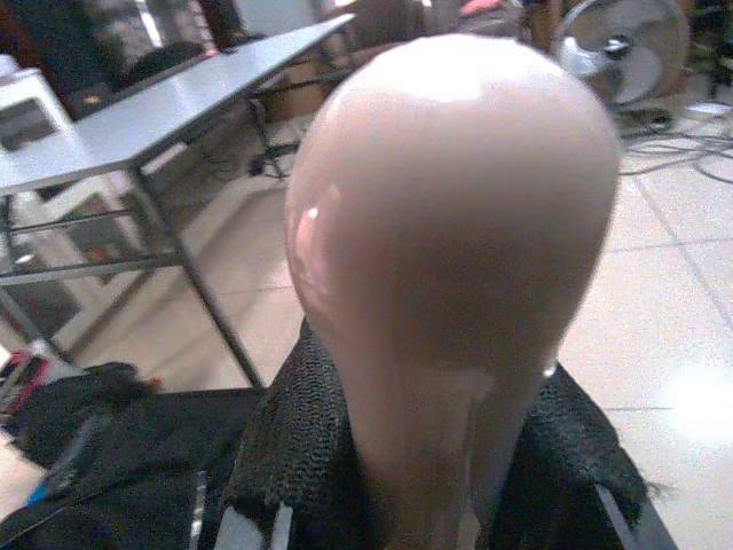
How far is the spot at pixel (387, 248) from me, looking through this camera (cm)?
5.2cm

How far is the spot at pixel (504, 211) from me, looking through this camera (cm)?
5.0cm

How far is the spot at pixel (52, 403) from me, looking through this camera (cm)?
90.8cm

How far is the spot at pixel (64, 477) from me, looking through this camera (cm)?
80.2cm

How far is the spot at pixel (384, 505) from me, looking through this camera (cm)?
6.1cm

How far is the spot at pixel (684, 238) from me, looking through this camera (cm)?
118.9cm

